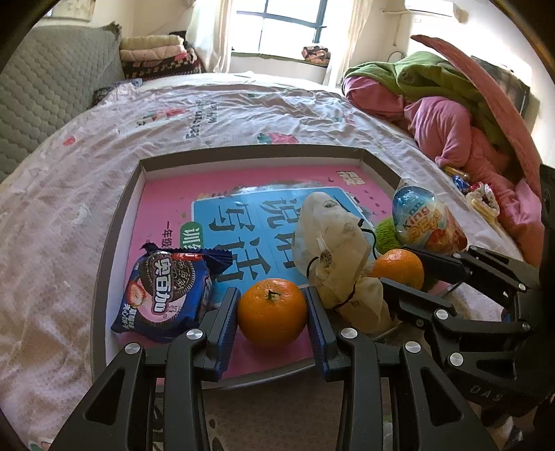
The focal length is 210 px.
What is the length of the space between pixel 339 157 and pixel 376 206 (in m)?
0.093

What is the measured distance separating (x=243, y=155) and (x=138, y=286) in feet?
0.615

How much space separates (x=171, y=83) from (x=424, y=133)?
1.124m

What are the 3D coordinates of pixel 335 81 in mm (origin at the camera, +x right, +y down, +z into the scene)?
(791, -2027, 2145)

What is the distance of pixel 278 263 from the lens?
15.7 centimetres

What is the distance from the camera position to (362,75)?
27.04 inches

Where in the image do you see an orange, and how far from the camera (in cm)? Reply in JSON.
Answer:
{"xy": [272, 315], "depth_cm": 9.4}

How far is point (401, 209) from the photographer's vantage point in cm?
14.8

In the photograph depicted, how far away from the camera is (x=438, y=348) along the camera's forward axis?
65 millimetres

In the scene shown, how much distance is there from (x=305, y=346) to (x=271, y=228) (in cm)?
10.0

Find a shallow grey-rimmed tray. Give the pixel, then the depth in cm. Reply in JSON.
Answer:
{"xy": [114, 221], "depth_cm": 13.2}

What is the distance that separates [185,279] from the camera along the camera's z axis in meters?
0.111

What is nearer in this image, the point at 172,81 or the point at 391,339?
the point at 391,339

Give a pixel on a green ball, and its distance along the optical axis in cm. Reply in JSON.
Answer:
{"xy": [387, 232], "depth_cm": 16.5}

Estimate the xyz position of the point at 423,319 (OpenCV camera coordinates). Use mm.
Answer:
(76, 42, 85)

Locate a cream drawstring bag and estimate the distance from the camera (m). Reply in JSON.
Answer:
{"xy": [333, 249], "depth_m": 0.096}

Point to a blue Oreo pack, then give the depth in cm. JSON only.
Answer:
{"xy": [166, 295], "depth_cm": 10.4}

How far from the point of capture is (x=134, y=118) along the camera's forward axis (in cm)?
34.3

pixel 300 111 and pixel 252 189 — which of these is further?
pixel 300 111

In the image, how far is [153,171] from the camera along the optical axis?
20.8 centimetres

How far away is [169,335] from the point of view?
3.68 inches

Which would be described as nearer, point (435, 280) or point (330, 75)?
point (435, 280)
